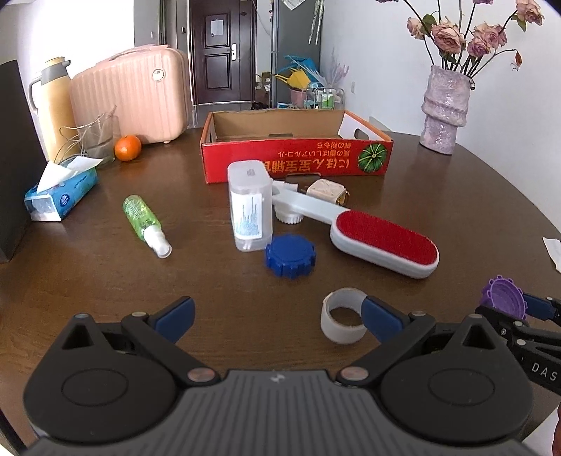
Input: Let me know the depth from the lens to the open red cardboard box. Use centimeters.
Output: 39.9
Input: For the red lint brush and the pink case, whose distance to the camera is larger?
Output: pink case
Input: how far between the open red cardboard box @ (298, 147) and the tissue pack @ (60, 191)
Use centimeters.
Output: 41.2
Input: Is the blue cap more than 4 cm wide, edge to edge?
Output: yes
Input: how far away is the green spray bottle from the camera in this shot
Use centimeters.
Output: 29.3
